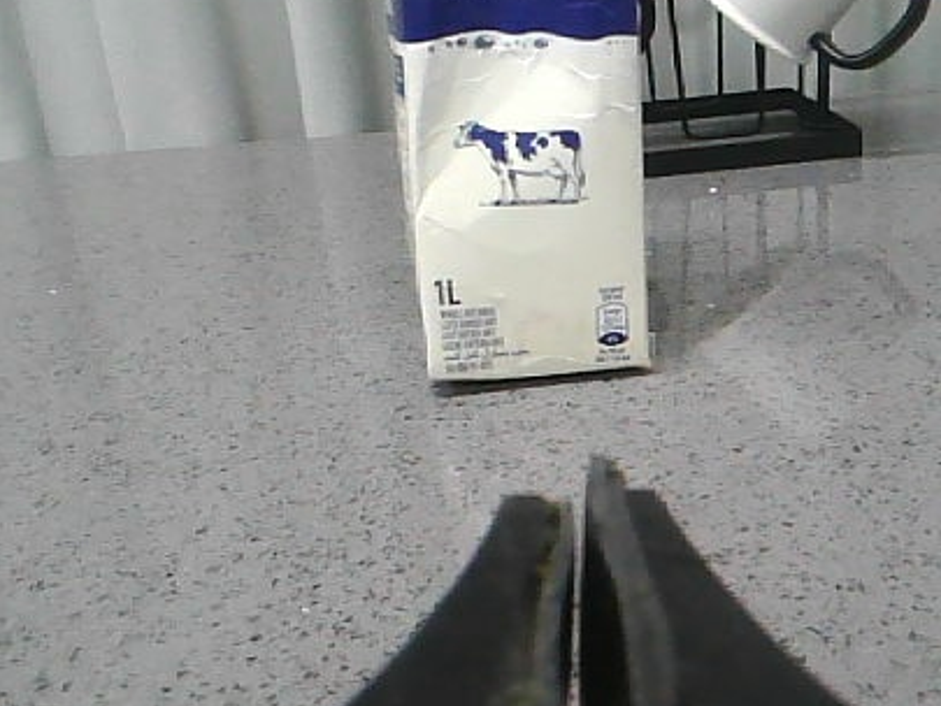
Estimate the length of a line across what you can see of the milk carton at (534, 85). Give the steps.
Real size ≈ 7.2 cm
Edges: (396, 90), (638, 83)
Size in pixels = √((638 - 396)² + (90 - 83)²) = 242 px
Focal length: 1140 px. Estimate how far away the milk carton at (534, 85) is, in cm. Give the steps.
Depth = focal length × real size / size in pixels = 1140 × 7.2 / 242 = 33.9 cm
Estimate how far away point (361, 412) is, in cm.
36.3
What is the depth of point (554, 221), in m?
0.352
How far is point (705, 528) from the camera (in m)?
0.287
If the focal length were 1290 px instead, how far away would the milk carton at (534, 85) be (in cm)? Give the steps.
Depth = focal length × real size / size in pixels = 1290 × 7.2 / 242 = 38.4 cm
